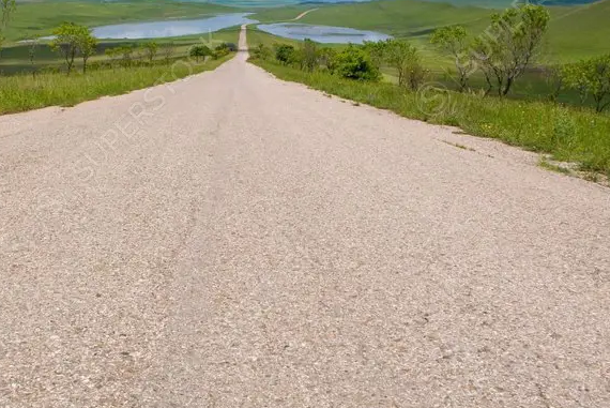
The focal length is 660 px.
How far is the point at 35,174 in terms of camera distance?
947cm

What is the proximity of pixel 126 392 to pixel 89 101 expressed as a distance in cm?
2309

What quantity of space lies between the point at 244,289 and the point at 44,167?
6.01m

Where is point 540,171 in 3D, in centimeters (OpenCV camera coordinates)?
(393, -57, 1164)

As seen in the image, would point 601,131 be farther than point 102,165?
Yes

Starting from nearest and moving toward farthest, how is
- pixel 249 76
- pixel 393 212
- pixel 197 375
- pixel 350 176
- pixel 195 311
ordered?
1. pixel 197 375
2. pixel 195 311
3. pixel 393 212
4. pixel 350 176
5. pixel 249 76

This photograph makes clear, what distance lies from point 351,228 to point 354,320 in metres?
2.45

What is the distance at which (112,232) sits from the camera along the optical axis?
6.72 m

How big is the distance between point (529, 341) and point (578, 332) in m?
0.43

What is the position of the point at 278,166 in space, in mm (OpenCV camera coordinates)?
(-447, -625, 10864)

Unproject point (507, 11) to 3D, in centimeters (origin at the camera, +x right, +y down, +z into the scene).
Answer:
(1889, -1820, 6329)

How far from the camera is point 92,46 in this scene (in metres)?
67.8

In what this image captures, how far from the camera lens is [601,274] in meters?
6.19

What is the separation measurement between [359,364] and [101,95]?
25878 mm

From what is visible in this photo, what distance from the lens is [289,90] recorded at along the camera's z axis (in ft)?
115

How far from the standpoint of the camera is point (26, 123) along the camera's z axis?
16.4 meters

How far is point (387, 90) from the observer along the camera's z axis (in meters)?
27.7

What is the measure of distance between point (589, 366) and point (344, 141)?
991cm

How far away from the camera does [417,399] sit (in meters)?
3.90

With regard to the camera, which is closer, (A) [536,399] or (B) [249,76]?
(A) [536,399]

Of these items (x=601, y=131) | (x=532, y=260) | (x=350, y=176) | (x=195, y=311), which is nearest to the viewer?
(x=195, y=311)

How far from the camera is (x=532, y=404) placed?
395 centimetres

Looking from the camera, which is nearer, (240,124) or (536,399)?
(536,399)
